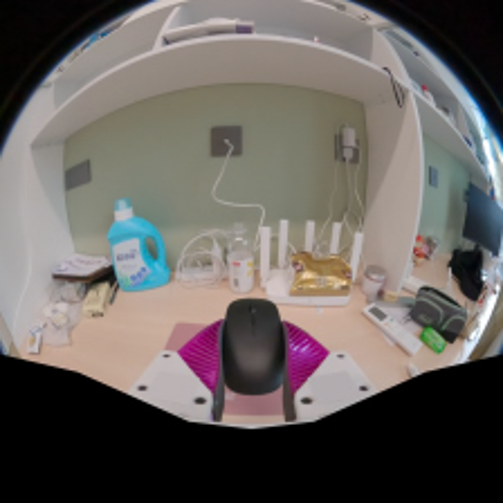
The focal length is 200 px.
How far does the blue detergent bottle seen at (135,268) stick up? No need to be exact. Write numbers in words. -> twenty-five centimetres
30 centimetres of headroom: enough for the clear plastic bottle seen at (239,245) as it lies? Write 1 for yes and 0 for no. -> 1
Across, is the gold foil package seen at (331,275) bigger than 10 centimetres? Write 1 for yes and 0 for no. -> 0
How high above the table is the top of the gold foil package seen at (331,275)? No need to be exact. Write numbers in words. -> twelve centimetres
